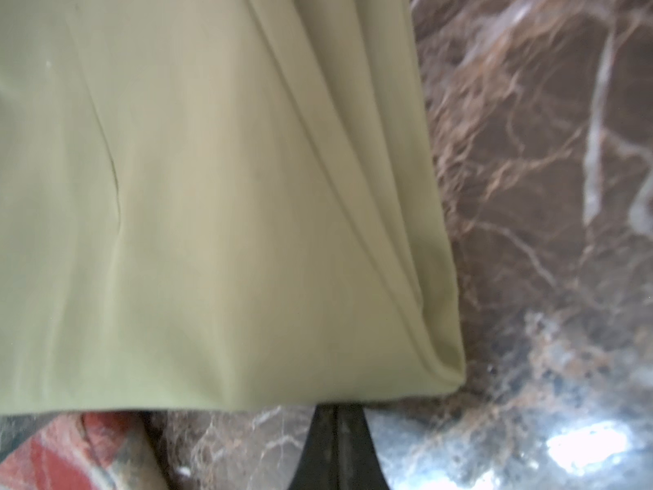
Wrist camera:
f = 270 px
(1) From the camera's point of view, is the spot at column 472, row 199 more than 10 cm away?
(A) No
(B) Yes
Solution: (A) No
(2) Estimate the distance between the camera and the spot at column 89, row 79.
(A) 5.6 cm
(B) 47.6 cm
(C) 11.4 cm
(D) 23.3 cm
Solution: (C) 11.4 cm
(3) Depth of the spot at column 485, row 320 from the viewer?
(A) 4.7 cm
(B) 7.7 cm
Solution: (B) 7.7 cm
